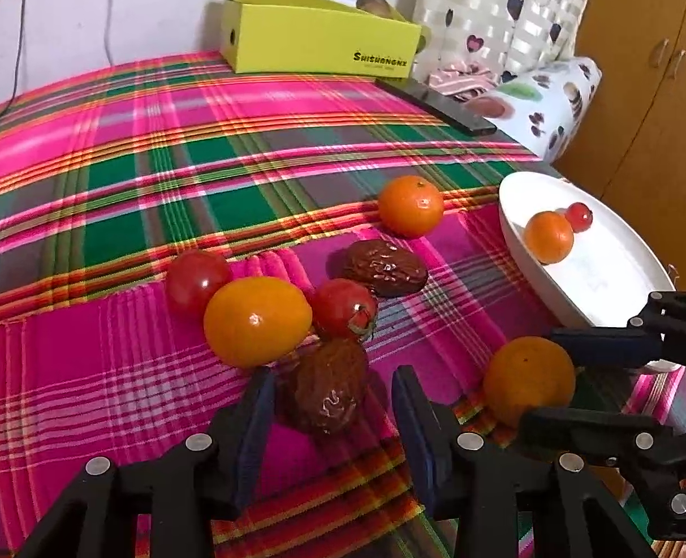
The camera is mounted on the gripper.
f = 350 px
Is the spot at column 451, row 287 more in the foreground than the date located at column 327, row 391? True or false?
false
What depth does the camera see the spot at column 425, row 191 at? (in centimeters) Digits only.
18.2
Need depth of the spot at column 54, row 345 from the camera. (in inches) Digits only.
4.4
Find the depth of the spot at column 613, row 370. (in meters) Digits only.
0.162
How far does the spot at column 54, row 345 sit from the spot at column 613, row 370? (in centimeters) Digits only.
29.9
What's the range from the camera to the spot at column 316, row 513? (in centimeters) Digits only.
9.7
